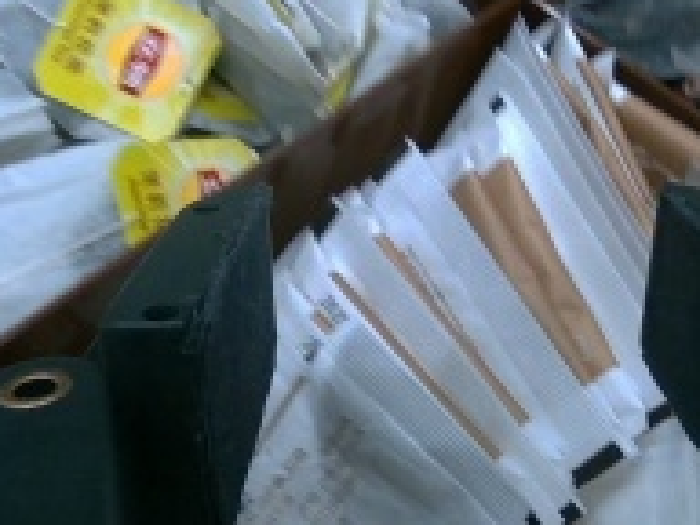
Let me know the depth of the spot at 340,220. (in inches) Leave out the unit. 5.7
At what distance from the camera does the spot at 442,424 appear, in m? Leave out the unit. 0.124
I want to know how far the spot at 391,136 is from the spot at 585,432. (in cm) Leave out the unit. 6.8
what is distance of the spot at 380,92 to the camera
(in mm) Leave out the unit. 149
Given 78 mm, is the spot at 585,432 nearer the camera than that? no
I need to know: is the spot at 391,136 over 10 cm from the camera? yes
